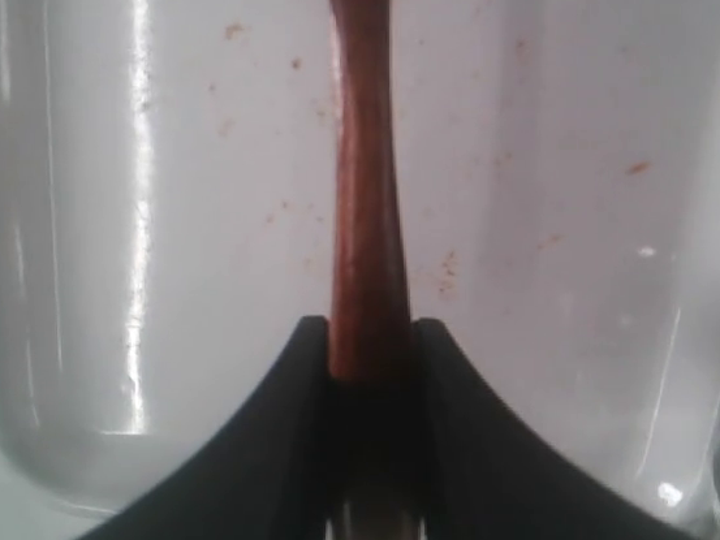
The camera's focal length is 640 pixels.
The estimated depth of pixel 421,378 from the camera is 0.098 metres.
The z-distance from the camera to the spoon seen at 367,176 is 0.096 metres.
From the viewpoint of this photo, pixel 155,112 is 0.162 metres away.
